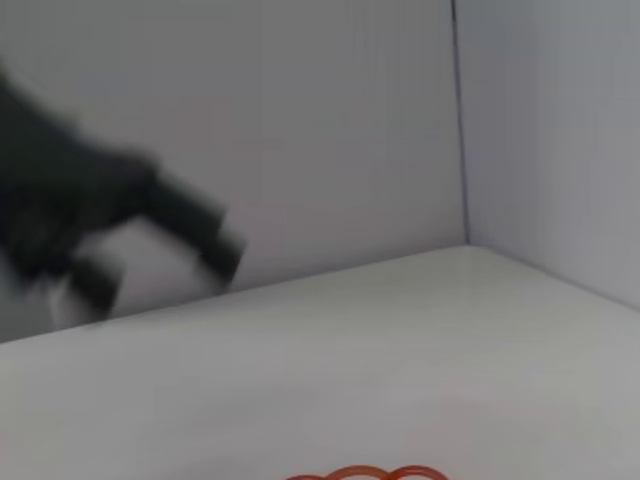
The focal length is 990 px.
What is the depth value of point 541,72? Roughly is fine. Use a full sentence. Point 541,72 appears at a camera distance of 798 millimeters.
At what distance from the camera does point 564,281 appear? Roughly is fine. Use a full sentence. The scene depth at point 564,281 is 815 millimeters.
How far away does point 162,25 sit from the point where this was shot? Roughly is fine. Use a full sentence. The z-distance from the camera to point 162,25 is 830 millimeters.
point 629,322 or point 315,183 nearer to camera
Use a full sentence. Of point 629,322 and point 315,183, the shallower in depth is point 629,322.
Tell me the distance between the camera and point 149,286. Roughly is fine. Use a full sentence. The camera is separated from point 149,286 by 878 millimeters.
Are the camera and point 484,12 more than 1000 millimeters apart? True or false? False.
